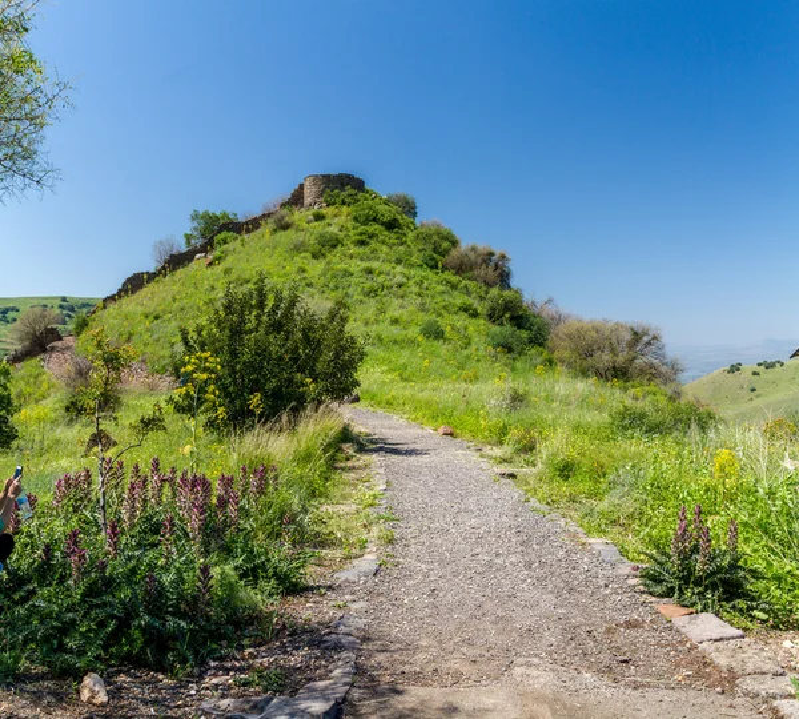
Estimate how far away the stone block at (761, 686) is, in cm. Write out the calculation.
Endpoints: (737, 686), (794, 686)
Real span ≈ 26.9 cm
Span in the image = 794 - 737 = 57 px
Focal length ≈ 630 px
Distance = focal length * real span / span in the image = 630 * 26.9 / 57 = 297.3 cm
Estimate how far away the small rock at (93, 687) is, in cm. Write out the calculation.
Endpoints: (94, 672), (94, 705)
Real span ≈ 13.4 cm
Span in the image = 705 - 672 = 33 px
Distance = focal length * real span / span in the image = 630 * 13.4 / 33 = 255.8 cm
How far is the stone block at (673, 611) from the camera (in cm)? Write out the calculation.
Endpoints: (658, 611), (695, 611)
Real span ≈ 23.1 cm
Span in the image = 695 - 658 = 37 px
Distance = focal length * real span / span in the image = 630 * 23.1 / 37 = 393.3 cm
